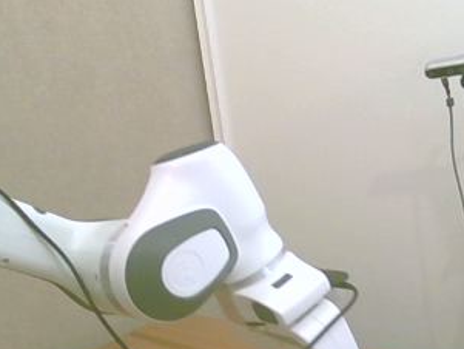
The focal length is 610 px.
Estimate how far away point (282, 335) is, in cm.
62.2
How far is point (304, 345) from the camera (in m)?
0.590
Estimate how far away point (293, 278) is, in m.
0.579
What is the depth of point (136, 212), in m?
0.543
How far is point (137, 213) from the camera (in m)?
0.537
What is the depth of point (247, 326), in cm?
68.1
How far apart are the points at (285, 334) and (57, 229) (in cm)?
24.4
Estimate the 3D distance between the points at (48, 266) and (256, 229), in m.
0.199
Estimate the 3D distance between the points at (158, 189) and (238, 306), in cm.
14.2
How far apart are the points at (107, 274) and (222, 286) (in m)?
0.117
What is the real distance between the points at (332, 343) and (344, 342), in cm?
1.4
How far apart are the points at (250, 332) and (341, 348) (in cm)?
14.2
